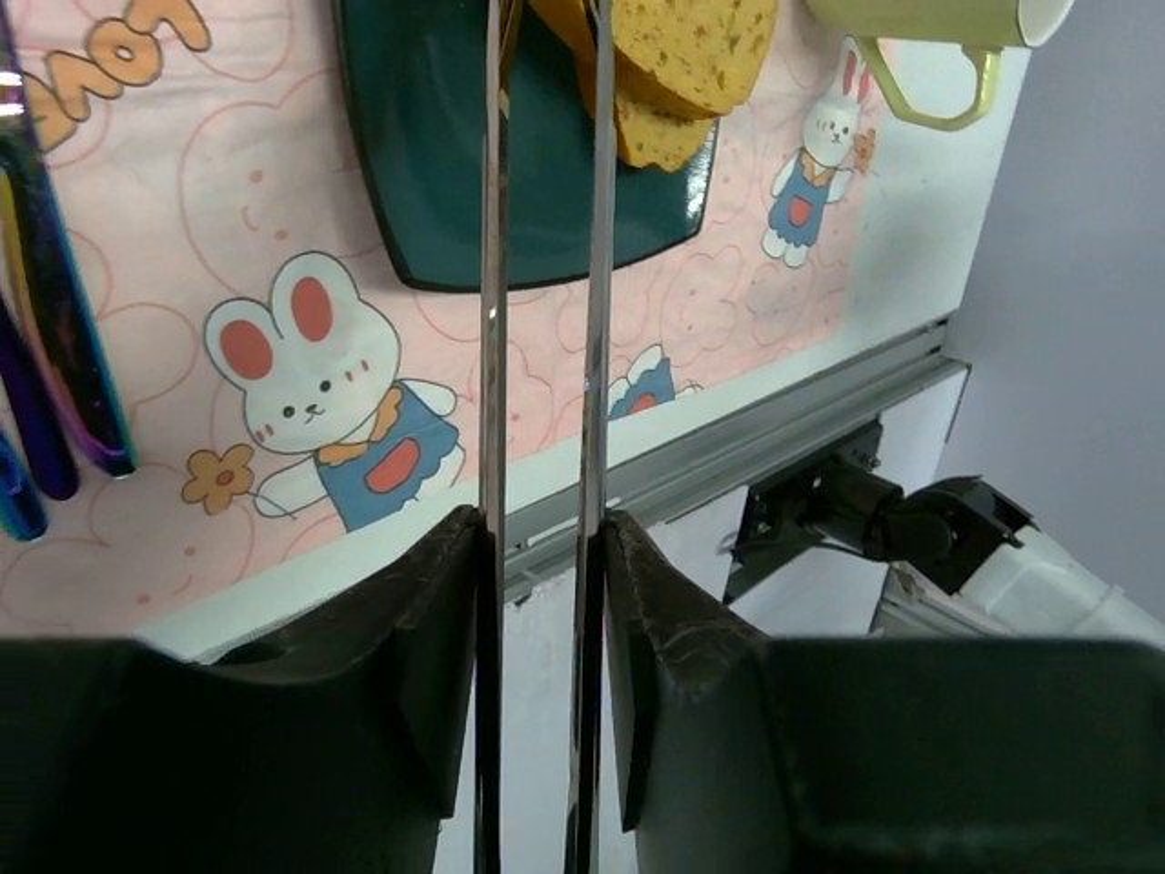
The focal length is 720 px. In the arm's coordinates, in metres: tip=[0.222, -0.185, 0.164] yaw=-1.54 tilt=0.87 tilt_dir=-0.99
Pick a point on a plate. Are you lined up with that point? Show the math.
Plate: at (410, 53)
Going straight down, the gripper lands at: (248, 352)
Offset right in the picture: about 0.060 m
Offset up in the picture: about 0.091 m
Picture right, in the arm's axes = (cos(yaw), sin(yaw)) = (cos(-1.54), sin(-1.54)) = (0.031, -1.000)
Picture up, in the arm's axes = (-sin(yaw), cos(yaw)) = (1.000, 0.031)
Move = offset right * picture right + offset up * picture up = 0.060 * (0.031, -1.000) + 0.091 * (1.000, 0.031) = (0.093, -0.057) m
Target = tip + move = (0.222, -0.185) + (0.093, -0.057) = (0.315, -0.242) m
Length of the move = sqrt(0.093^2 + (-0.057)^2) = 0.109 m
Lined up (within 0.02 m)? 0.109 >= 0.02, so no
